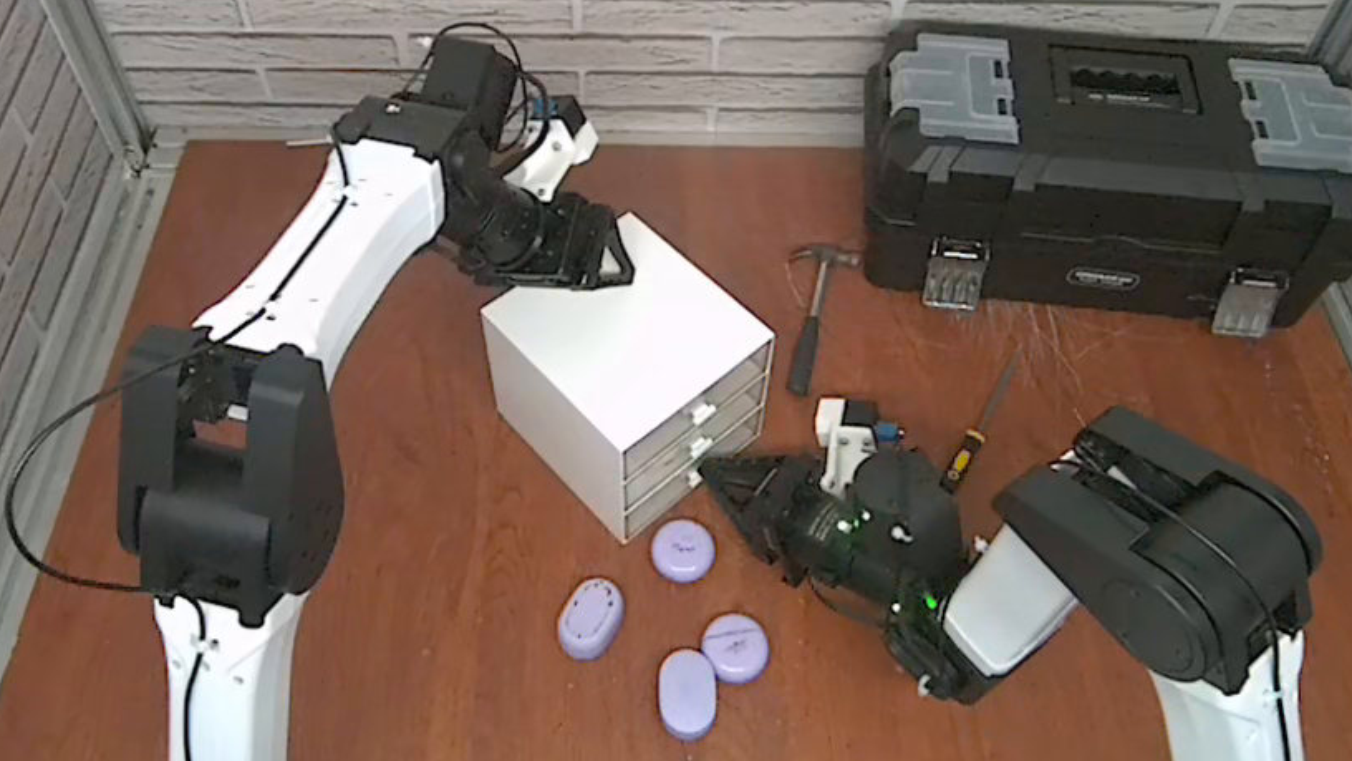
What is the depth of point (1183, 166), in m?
0.98
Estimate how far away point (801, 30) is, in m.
1.16
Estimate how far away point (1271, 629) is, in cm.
58.4
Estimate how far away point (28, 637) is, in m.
0.91
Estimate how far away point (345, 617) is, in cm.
91.4
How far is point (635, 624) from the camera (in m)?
0.90
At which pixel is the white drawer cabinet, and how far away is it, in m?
(635, 390), 0.871 m
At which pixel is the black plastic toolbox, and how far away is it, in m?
(1223, 184), 0.966 m
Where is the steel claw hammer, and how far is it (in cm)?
(820, 259), 112.0 cm
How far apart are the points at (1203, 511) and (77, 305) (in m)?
0.99
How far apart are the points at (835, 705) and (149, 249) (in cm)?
74.6
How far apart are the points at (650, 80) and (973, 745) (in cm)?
67.5
